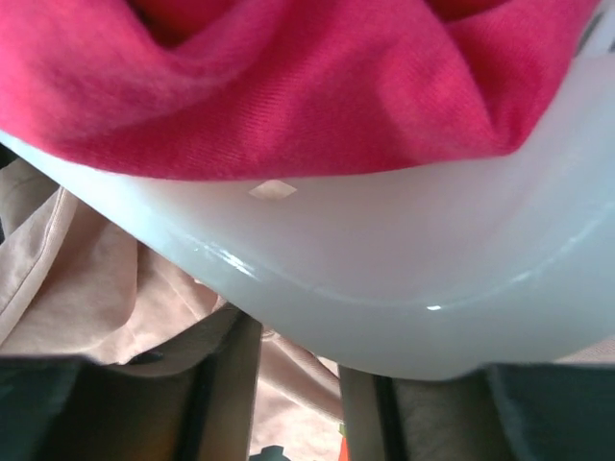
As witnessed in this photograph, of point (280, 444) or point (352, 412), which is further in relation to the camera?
point (280, 444)

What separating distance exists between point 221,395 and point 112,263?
6.51 inches

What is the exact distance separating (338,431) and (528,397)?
0.196 m

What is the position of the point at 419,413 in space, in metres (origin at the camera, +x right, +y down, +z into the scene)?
(0.015, 0.024, 0.051)

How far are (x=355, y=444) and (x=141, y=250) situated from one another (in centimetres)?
19.0

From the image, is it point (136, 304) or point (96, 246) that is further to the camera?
point (136, 304)

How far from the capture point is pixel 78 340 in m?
0.194

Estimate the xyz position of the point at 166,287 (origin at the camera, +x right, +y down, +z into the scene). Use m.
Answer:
(-0.093, 0.036, 0.247)

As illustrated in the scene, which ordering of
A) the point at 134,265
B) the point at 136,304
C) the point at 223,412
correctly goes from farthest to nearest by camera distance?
the point at 136,304
the point at 134,265
the point at 223,412

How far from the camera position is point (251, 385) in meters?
0.112

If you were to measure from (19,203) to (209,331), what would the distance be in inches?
8.46

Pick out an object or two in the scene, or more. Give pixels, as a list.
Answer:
- white basket (384,279)

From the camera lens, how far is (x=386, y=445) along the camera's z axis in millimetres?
64

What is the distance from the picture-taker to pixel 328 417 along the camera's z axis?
190 mm

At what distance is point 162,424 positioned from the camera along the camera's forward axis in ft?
0.168

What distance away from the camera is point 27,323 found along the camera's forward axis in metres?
0.184

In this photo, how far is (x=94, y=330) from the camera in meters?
0.197

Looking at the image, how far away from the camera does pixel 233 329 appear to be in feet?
0.300
